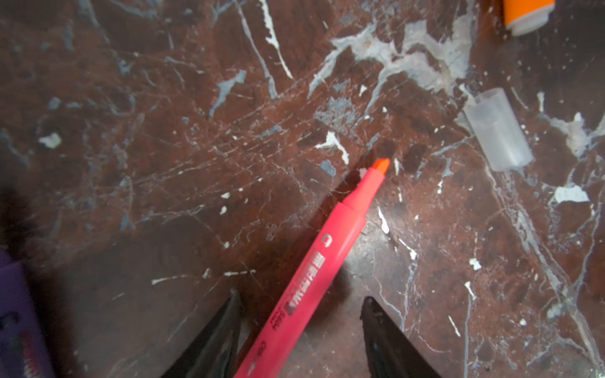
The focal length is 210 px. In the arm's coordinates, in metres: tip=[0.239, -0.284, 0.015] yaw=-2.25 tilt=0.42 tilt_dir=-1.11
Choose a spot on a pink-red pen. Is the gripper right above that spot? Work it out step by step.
Pink-red pen: at (327, 242)
Going straight down, the gripper lands at: (299, 310)
Gap right in the image ≈ 0.011 m
Gap up in the image ≈ 0.029 m
Image right, in the arm's axes = (cos(yaw), sin(yaw)) = (cos(-2.25), sin(-2.25)) = (-0.628, -0.778)
Image up, in the arm's axes = (-sin(yaw), cos(yaw)) = (0.778, -0.628)
Move = gap right × image right + gap up × image up = 0.011 × (-0.628, -0.778) + 0.029 × (0.778, -0.628) = (0.016, -0.027) m
Target = tip + move = (0.239, -0.284) + (0.016, -0.027) = (0.255, -0.311) m
Distance to move = √(0.016² + (-0.027)²) = 0.031 m
Lined up (within 0.02 m)? 0.031 ≥ 0.02, so no
